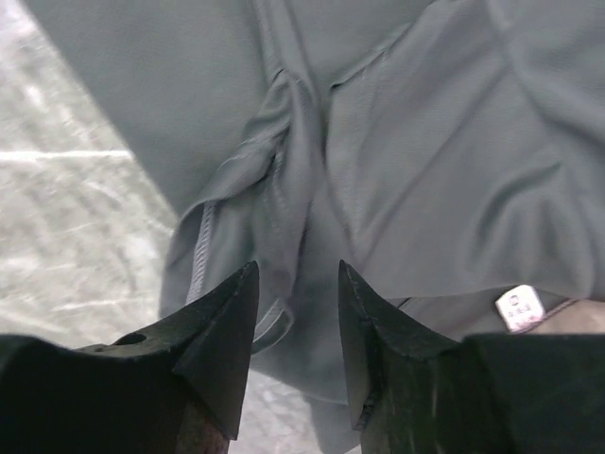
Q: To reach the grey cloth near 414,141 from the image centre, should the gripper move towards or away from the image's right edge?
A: towards
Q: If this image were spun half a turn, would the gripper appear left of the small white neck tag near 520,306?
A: no
